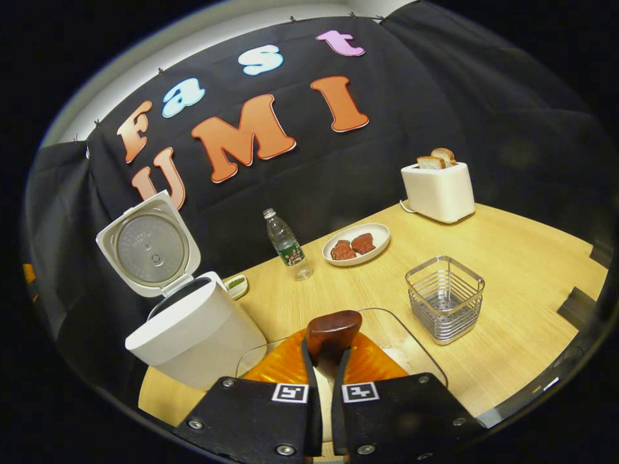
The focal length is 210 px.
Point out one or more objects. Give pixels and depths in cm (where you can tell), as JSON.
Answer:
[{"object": "small dish", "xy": [236, 283], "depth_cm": 68.5}, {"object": "wire chopstick holder", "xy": [445, 298]}, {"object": "white toaster", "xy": [438, 188], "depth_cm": 42.0}, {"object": "clear container", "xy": [404, 335]}, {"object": "wooden table", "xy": [521, 270]}, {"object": "cooker", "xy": [195, 335], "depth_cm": 23.0}]

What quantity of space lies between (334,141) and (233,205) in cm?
48.5

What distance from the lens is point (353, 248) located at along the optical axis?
57.7 cm

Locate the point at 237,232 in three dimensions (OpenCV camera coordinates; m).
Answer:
(-0.299, 0.001, 0.826)

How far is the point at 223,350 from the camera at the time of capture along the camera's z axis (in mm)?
253

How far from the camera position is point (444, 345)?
193 mm

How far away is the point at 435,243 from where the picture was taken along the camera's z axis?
42.3 cm

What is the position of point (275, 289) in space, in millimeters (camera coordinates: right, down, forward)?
(-99, 182, 562)

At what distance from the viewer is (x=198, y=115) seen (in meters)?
0.64

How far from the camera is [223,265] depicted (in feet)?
2.86

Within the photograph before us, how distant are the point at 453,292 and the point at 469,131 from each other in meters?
0.89

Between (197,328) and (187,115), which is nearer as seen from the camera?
(197,328)

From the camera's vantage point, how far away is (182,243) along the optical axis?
0.44 metres

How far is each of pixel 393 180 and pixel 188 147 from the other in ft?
2.86

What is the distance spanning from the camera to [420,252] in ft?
1.39

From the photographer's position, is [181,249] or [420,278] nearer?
[420,278]

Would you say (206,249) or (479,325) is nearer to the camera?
(479,325)

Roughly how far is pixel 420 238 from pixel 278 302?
0.40 meters
